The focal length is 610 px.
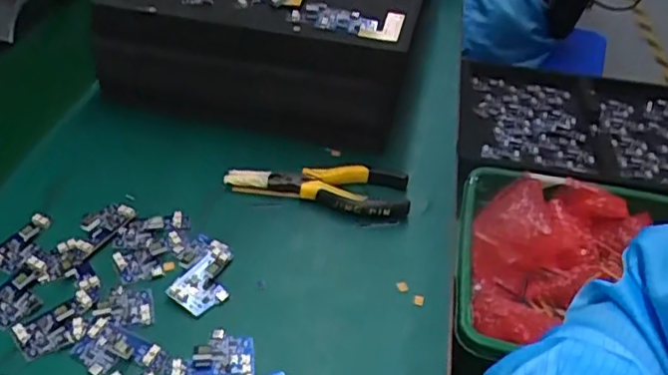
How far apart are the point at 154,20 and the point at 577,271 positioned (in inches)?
21.98

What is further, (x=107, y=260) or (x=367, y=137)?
(x=367, y=137)

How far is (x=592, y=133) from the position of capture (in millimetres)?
961

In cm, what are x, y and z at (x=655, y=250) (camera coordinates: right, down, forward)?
(19.5, 3.8, 37.2)

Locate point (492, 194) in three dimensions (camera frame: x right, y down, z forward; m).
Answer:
(0.218, 0.010, 0.847)

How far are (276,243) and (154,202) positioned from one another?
0.373ft

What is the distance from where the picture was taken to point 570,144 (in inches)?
37.23

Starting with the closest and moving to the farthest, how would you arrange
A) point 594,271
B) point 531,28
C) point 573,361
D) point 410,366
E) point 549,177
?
point 573,361, point 410,366, point 594,271, point 549,177, point 531,28

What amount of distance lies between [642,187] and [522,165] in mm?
164

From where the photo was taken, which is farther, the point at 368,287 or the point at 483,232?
the point at 483,232

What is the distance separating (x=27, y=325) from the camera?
0.424m

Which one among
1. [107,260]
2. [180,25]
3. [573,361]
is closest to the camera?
[573,361]

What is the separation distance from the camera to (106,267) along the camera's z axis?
47.1 centimetres

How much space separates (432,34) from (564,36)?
0.763 meters

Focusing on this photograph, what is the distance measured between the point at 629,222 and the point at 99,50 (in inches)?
27.12

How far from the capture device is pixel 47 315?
428mm

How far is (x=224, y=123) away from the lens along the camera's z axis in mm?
621

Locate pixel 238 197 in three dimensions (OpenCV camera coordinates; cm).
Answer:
(-8.5, 0.9, 54.7)

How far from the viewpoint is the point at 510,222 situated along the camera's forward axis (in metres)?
0.764

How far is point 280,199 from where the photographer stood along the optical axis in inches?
21.43

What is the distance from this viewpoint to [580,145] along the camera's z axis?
946 millimetres

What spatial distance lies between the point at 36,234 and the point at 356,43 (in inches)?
12.27

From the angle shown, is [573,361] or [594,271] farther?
[594,271]
